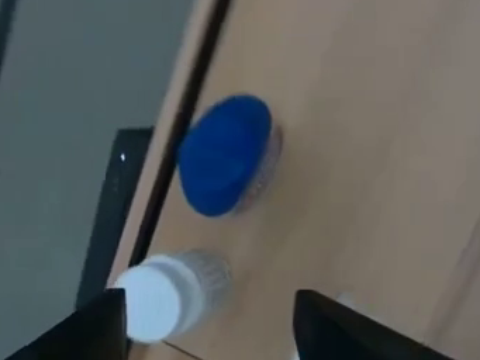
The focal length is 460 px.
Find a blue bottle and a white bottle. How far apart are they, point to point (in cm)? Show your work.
Blue bottle: at (225, 152), depth ≈ 23.3 cm
White bottle: at (162, 297), depth ≈ 24.7 cm
Gap in the image plane ≈ 8.3 cm
Depth gap = 24.7 - 23.3 = 1.4 cm
Straight-line distance = √(gap in the image plane² + depth gap²) = √(8.3² + 1.4²) = 8.4 cm
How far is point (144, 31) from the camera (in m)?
1.283
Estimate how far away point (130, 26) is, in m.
1.298
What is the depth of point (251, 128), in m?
0.233
